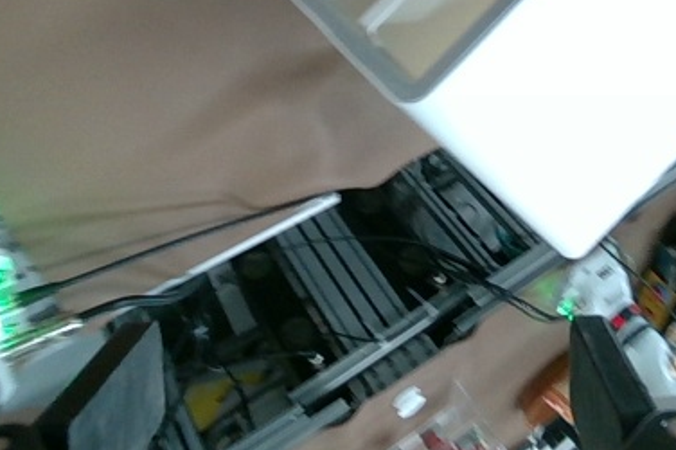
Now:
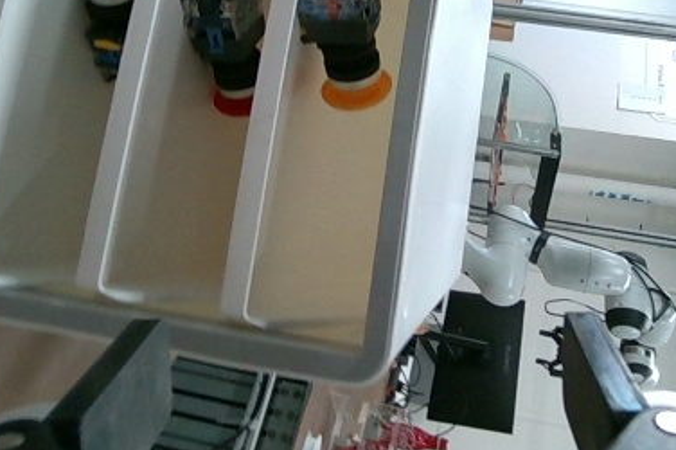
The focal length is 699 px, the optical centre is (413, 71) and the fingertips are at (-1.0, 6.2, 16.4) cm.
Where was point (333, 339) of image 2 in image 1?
[406, 68]
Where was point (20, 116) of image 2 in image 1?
out of view
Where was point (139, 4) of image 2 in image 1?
out of view
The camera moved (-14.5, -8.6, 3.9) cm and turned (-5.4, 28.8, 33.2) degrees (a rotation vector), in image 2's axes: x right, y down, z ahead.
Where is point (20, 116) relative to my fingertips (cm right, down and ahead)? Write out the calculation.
Match in image 1: out of view, so can't triangulate
Estimated depth: about 34.1 cm
Right of the camera: about -19.4 cm
Down from the camera: about 2.2 cm
Offset = (right, down, depth) - fingertips = (-19.4, 2.2, 34.1) - (-1.0, 6.2, 16.4) = (-18.4, -4.0, 17.7) cm
Between the fingers? no
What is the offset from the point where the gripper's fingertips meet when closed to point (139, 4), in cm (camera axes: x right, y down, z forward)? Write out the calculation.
Match in image 1: out of view, so can't triangulate
Estimated depth: about 32.0 cm
Right of the camera = (x - centre x) * depth / focal length = (139 - 413) * 32.0 / 699 = -12.5 cm
Down from the camera = (y - centre y) * depth / focal length = (4 - 71) * 32.0 / 699 = -3.1 cm
Offset = (right, down, depth) - fingertips = (-12.5, -3.1, 32.0) - (-1.0, 6.2, 16.4) = (-11.5, -9.3, 15.6) cm
Between the fingers? no
